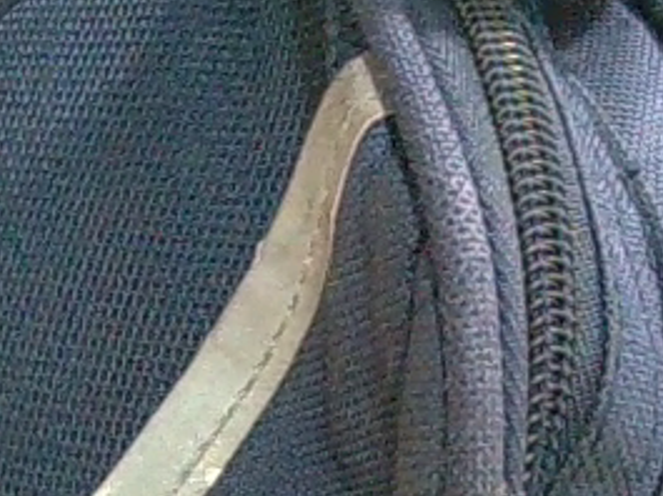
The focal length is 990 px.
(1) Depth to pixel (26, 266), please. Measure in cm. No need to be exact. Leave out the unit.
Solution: 12
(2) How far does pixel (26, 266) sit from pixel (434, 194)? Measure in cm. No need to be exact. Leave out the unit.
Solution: 5
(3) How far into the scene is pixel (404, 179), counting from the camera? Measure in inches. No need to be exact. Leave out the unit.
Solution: 4
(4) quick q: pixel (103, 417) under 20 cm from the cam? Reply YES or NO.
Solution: YES
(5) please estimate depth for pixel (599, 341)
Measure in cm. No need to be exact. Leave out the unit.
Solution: 9
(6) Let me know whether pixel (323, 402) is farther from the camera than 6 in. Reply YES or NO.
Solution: NO
